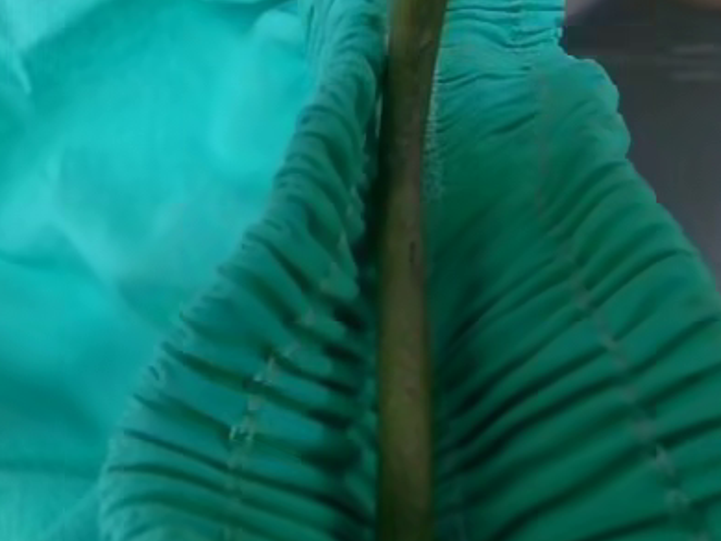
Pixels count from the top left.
**Question:** The surface at (457, 307) or the surface at (113, 93): which one is farther away from the camera?
**Answer:** surface at (113, 93)

**Question:** So which is further, the surface at (622, 211) or the surface at (6, 490)?
**Answer:** surface at (6, 490)

**Question:** I want to know how far the surface at (616, 152) is from the surface at (622, 211). [m] Digits only.
**Answer:** 0.008

**Question:** Find the distance between the surface at (298, 405) and the camera. [m] Digits only.
**Answer:** 0.076

**Question:** Need depth of the surface at (355, 355) from the camera. [m] Digits only.
**Answer:** 0.080

**Question:** Find the distance between the surface at (616, 152) and the camera. [m] Digits only.
**Answer:** 0.089

**Question:** Measure the straight-line distance from the surface at (457, 307) to the surface at (6, 490). [m] Digits only.
**Answer:** 0.101

